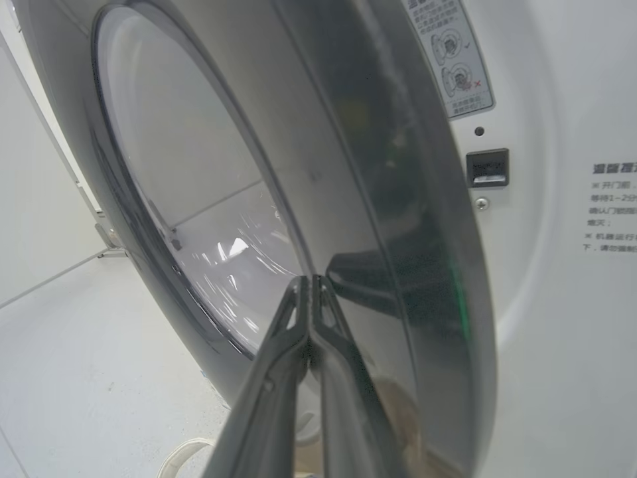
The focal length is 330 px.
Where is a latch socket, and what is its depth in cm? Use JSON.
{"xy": [487, 168], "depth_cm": 18.5}
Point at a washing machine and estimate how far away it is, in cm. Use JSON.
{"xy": [584, 299], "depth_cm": 17.3}
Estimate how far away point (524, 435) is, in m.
0.248
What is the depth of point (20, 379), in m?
1.082
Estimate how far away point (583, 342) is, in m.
0.185
